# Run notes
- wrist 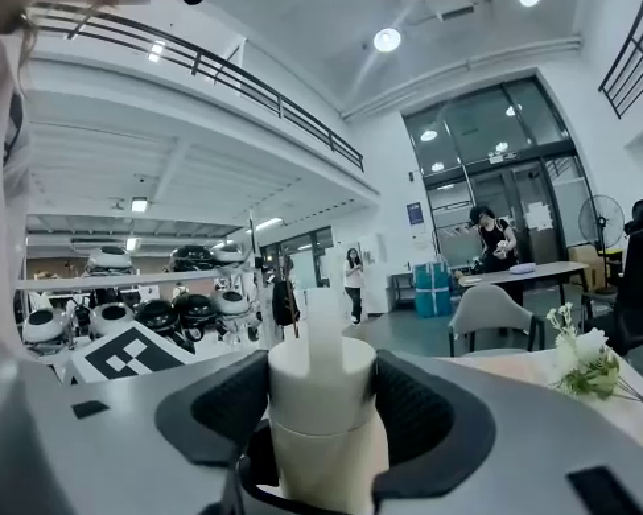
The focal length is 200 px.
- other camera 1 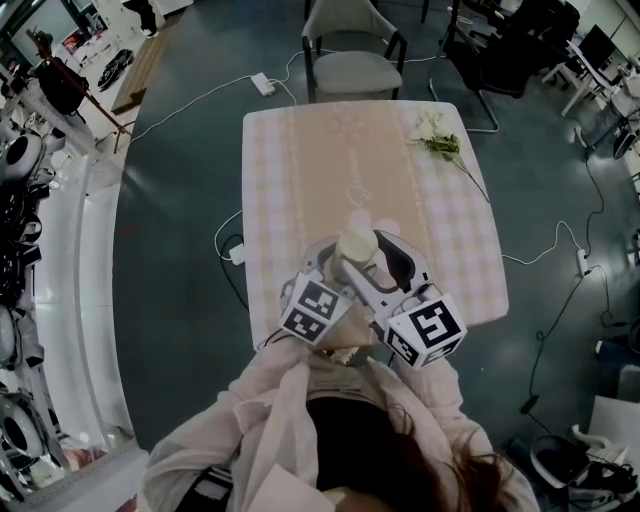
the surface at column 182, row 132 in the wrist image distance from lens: 137 centimeters
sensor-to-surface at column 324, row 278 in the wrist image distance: 558 centimeters
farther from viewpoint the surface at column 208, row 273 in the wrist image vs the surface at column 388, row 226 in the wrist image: the surface at column 388, row 226 in the wrist image
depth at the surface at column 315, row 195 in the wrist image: 399 centimeters
